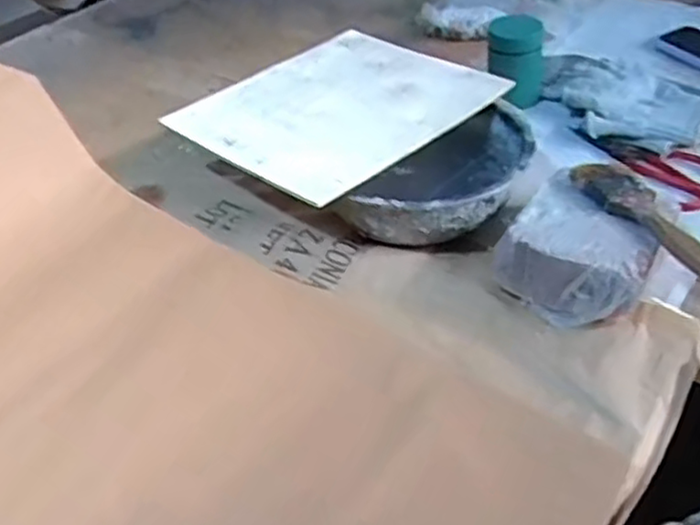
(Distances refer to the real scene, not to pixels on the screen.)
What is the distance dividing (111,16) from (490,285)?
0.98 metres

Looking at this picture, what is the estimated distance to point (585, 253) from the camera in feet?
1.84

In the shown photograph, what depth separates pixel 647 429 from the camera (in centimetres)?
50.4

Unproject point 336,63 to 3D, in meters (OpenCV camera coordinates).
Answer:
(-0.016, -0.229, 0.825)

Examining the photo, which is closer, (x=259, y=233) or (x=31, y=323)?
(x=31, y=323)

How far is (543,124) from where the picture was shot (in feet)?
2.69

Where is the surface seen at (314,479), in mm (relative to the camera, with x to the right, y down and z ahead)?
(-26, 157, 518)

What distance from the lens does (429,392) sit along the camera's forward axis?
20.06 inches

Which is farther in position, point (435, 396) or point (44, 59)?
point (44, 59)

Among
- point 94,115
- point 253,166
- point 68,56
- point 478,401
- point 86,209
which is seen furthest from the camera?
point 68,56

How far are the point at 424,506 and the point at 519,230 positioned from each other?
22.9 centimetres

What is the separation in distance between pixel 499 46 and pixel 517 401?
48.0 centimetres

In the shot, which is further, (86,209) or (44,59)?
(44,59)

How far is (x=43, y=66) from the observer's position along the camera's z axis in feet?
3.61

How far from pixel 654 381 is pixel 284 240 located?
351 millimetres

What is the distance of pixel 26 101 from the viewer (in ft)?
1.95

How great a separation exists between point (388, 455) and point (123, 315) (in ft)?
0.72

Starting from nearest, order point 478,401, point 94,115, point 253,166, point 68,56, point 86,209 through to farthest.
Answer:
point 478,401 < point 86,209 < point 253,166 < point 94,115 < point 68,56

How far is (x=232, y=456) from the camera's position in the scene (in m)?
0.52

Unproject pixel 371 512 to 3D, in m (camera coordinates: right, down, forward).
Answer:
(0.016, 0.179, 0.513)

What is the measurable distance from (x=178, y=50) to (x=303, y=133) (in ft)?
1.53

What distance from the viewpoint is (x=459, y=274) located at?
0.64m

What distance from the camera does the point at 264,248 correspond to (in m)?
0.69
